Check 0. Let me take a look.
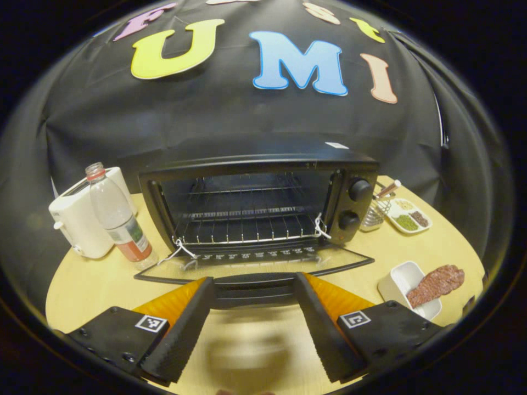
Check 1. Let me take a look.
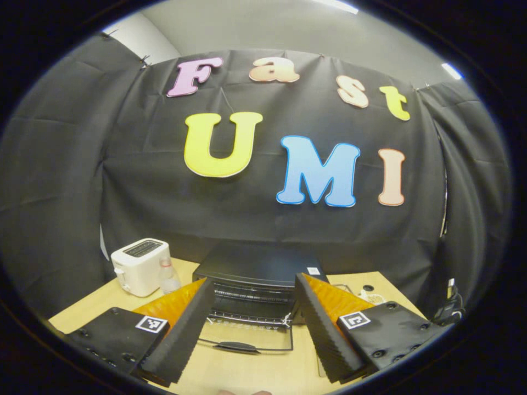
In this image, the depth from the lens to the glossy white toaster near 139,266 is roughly 402 mm.
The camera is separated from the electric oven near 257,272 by 420 mm.
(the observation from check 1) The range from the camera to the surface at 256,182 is 704 mm.
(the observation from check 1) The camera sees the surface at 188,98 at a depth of 677 mm.
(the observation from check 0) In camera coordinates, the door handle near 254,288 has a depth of 139 mm.
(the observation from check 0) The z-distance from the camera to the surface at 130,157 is 467 mm.
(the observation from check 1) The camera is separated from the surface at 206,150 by 684 mm.
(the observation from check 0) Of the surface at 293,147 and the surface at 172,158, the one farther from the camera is the surface at 293,147.
